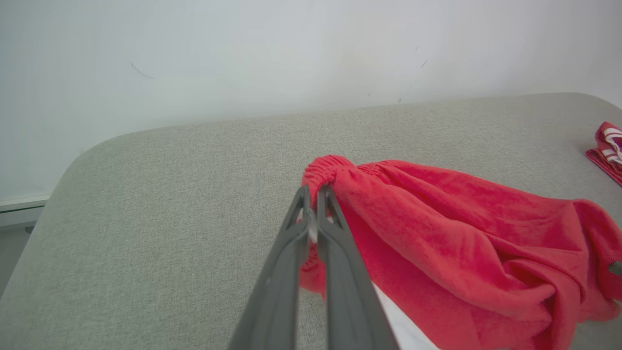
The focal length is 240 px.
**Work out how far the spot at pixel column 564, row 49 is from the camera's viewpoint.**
approx. 58.2 centimetres

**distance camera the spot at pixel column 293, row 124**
approx. 35.8 centimetres

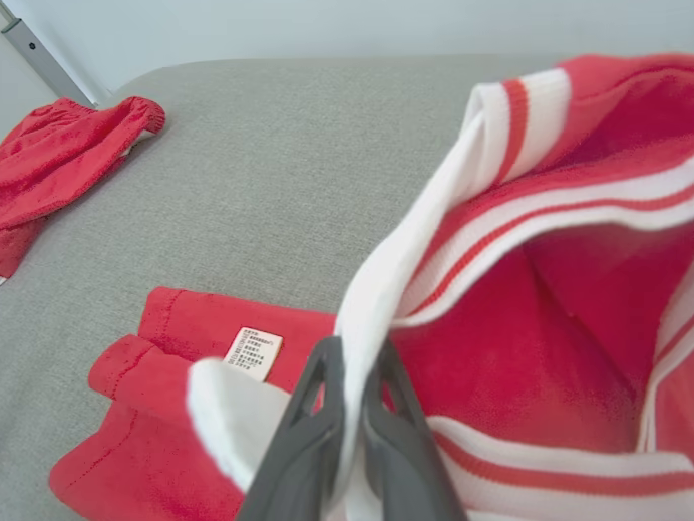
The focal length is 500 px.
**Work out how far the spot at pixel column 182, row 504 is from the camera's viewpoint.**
approx. 21.9 centimetres

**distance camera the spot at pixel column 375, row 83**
approx. 39.9 centimetres

